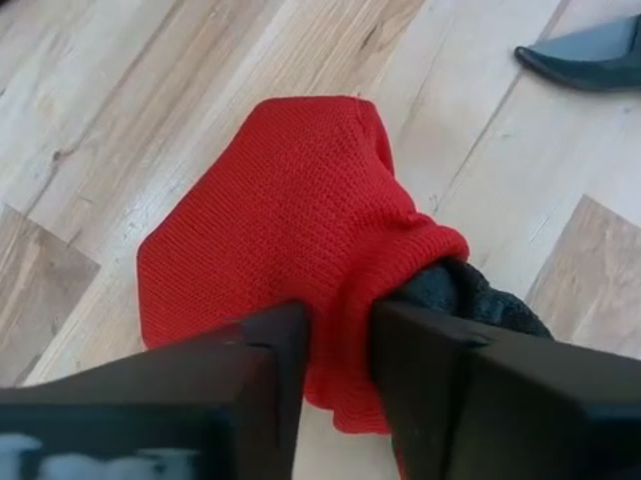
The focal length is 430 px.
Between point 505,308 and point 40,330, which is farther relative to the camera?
point 40,330

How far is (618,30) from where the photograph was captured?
16.7 centimetres

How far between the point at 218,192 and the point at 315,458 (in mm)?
95

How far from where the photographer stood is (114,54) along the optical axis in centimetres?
15.2

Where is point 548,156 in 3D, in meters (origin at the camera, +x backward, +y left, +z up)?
(-0.164, -0.084, 0.031)

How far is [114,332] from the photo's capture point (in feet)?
0.469

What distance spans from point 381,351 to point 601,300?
0.366ft

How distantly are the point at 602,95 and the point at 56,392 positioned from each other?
0.196 m

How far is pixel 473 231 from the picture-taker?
15.8 cm

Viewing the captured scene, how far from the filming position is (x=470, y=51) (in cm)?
16.5

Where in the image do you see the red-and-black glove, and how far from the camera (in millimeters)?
(294, 254), 109 millimeters

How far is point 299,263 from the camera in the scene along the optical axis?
0.108 meters

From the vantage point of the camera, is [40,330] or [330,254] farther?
[40,330]

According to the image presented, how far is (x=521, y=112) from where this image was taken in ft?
0.540

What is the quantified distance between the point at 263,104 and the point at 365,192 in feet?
0.155

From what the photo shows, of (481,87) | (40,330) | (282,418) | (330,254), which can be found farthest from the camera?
(481,87)

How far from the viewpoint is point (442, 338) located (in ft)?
0.217

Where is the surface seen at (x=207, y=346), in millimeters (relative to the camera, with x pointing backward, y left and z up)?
(-59, 16, -15)
